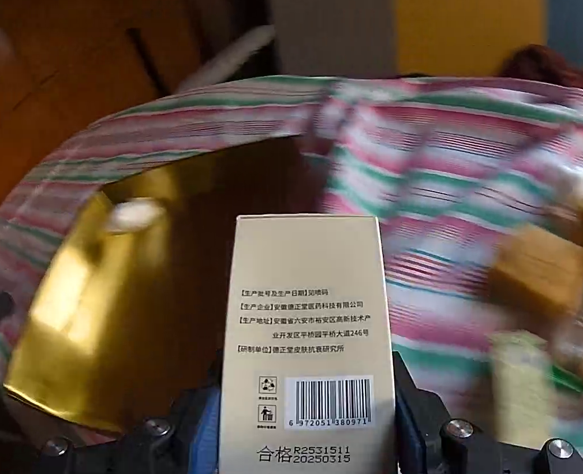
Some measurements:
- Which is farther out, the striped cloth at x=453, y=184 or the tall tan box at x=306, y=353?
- The striped cloth
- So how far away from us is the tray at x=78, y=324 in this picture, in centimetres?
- 33.0 centimetres
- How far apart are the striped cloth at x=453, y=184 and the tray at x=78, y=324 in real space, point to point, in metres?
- 0.413 metres
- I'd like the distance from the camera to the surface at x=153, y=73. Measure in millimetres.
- 1164 millimetres
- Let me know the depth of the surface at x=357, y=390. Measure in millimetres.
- 90 millimetres
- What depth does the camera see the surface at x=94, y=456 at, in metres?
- 0.063 metres
